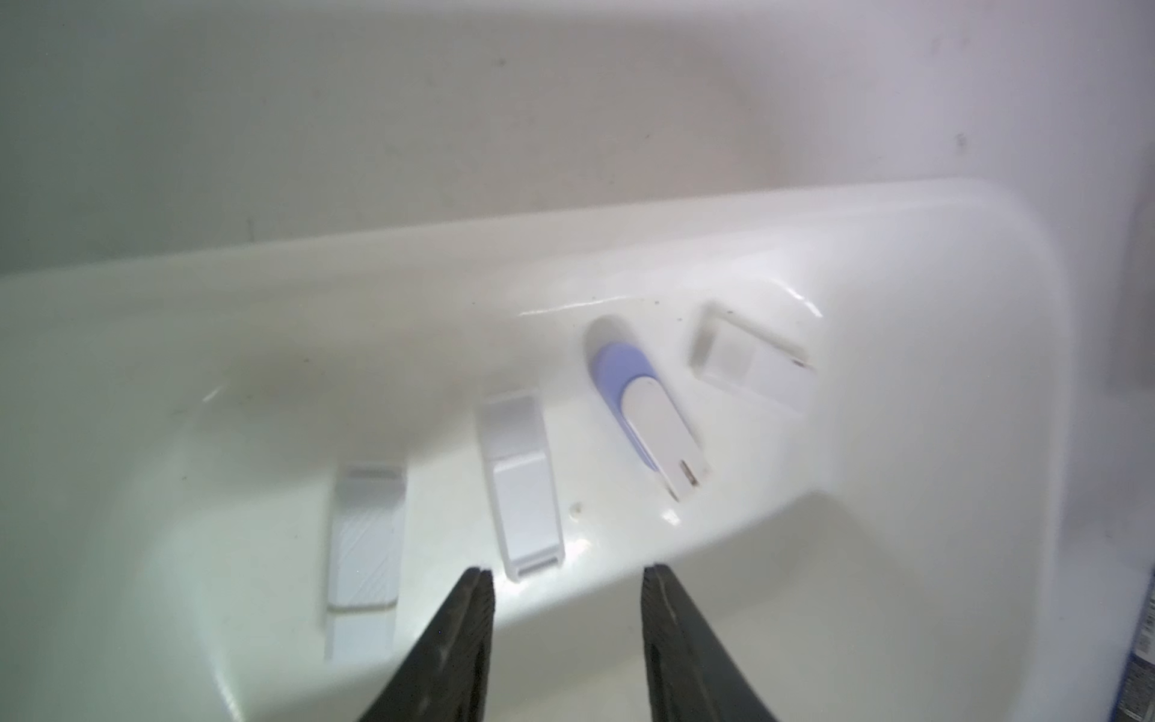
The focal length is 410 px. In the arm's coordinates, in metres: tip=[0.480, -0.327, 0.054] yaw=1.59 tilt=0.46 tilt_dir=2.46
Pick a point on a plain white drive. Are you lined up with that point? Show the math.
Plain white drive: at (524, 481)
Spot straight below the gripper: (538, 509)
Gap right in the picture ≈ -0.004 m
Gap up in the picture ≈ 0.009 m
Picture right, in the arm's axes = (cos(yaw), sin(yaw)) = (cos(1.59), sin(1.59)) = (-0.019, 1.000)
Picture up, in the arm's axes = (-sin(yaw), cos(yaw)) = (-1.000, -0.019)
Move = gap right × picture right + gap up × picture up = -0.004 × (-0.019, 1.000) + 0.009 × (-1.000, -0.019) = (-0.009, -0.004) m
Goal = tip + move = (0.480, -0.327) + (-0.009, -0.004) = (0.471, -0.331) m
Distance to move = √((-0.009)² + (-0.004)²) = 0.010 m
Lined up (within 0.02 m)? 0.010 < 0.02, so yes
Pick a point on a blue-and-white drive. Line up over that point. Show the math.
Blue-and-white drive: at (646, 413)
Spot straight below the gripper: (538, 509)
Gap right in the picture ≈ 0.037 m
Gap up in the picture ≈ 0.027 m
Picture right, in the arm's axes = (cos(yaw), sin(yaw)) = (cos(1.59), sin(1.59)) = (-0.019, 1.000)
Picture up, in the arm's axes = (-sin(yaw), cos(yaw)) = (-1.000, -0.019)
Move = gap right × picture right + gap up × picture up = 0.037 × (-0.019, 1.000) + 0.027 × (-1.000, -0.019) = (-0.028, 0.036) m
Goal = tip + move = (0.480, -0.327) + (-0.028, 0.036) = (0.452, -0.291) m
Distance to move = √((-0.028)² + 0.036²) = 0.046 m
Lined up before the move (within 0.02 m)? 0.046 ≥ 0.02, so no
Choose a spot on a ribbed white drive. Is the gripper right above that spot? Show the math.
Ribbed white drive: at (370, 538)
Spot straight below the gripper: (538, 509)
Gap right in the picture ≈ -0.049 m
Gap up in the picture ≈ -0.002 m
Picture right, in the arm's axes = (cos(yaw), sin(yaw)) = (cos(1.59), sin(1.59)) = (-0.019, 1.000)
Picture up, in the arm's axes = (-sin(yaw), cos(yaw)) = (-1.000, -0.019)
Move = gap right × picture right + gap up × picture up = -0.049 × (-0.019, 1.000) + (-0.002) × (-1.000, -0.019) = (0.003, -0.049) m
Goal = tip + move = (0.480, -0.327) + (0.003, -0.049) = (0.483, -0.376) m
Distance to move = √(0.003² + (-0.049)²) = 0.049 m
Lined up (within 0.02 m)? 0.049 ≥ 0.02, so no
